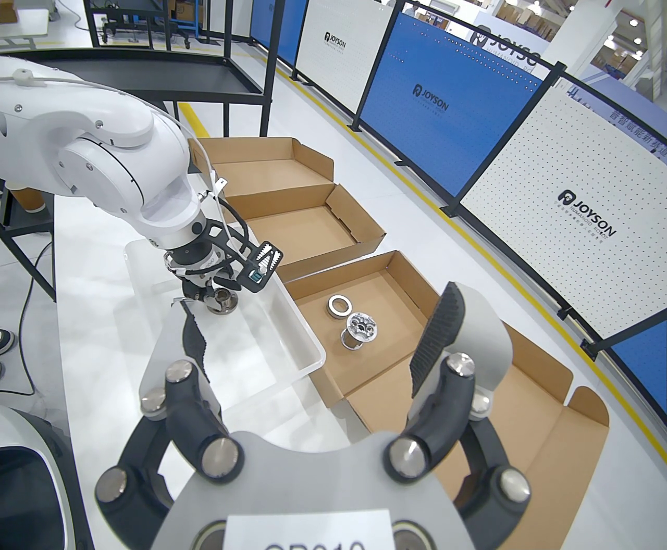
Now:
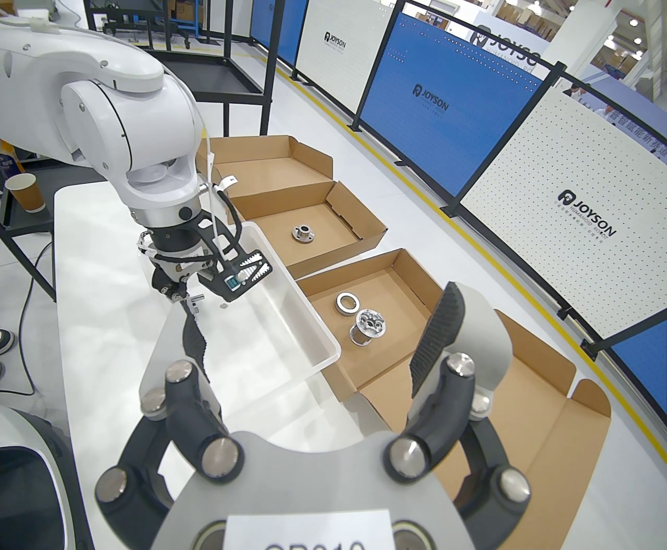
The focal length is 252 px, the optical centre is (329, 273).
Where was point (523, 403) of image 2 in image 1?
[521, 404]
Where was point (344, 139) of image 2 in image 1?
[343, 139]
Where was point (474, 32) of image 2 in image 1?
[474, 32]
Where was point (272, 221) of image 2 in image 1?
[270, 221]
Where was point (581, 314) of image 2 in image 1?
[581, 314]
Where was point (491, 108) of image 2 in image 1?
[491, 108]
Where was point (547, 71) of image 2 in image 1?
[547, 71]
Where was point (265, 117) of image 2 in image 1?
[265, 117]
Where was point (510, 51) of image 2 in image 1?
[510, 51]
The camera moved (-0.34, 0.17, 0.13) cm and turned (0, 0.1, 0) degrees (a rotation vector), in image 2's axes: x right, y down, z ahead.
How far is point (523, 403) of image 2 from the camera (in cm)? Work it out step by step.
Match in image 1: (521, 404)
Lens distortion: too large to triangulate
Estimated depth ≈ 37.0 cm
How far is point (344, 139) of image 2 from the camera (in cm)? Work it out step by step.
Match in image 1: (343, 139)
Lens distortion: small
Corrected for the turn = (343, 139) rotated by (0, -0.1, 0) degrees = (343, 139)
Shift in x = 343 - 344 = -1 px, too small to triangulate
Estimated depth ≈ 211.7 cm
